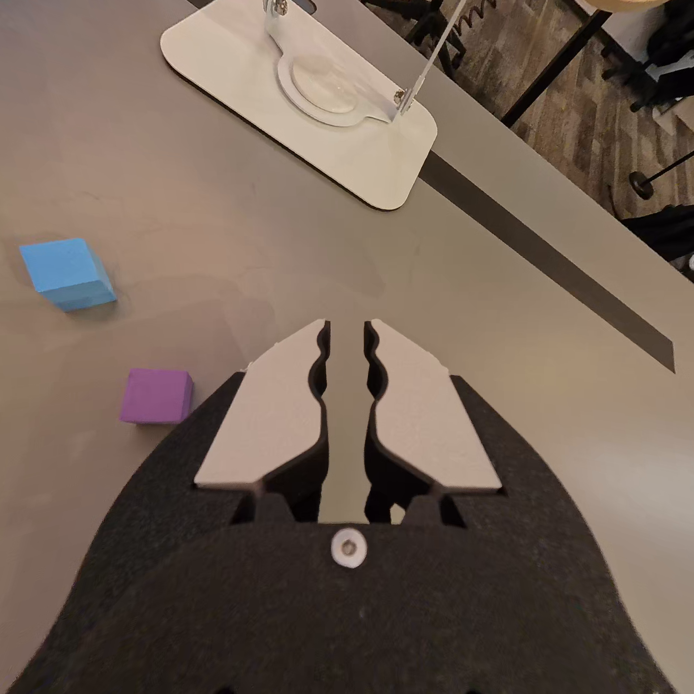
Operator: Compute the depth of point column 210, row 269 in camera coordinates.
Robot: 19.3 cm
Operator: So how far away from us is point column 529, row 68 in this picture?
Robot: 216.4 cm
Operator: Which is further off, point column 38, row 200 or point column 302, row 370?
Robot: Point column 38, row 200
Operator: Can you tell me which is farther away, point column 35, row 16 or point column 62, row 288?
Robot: Point column 35, row 16
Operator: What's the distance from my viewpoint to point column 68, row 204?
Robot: 17.4 cm
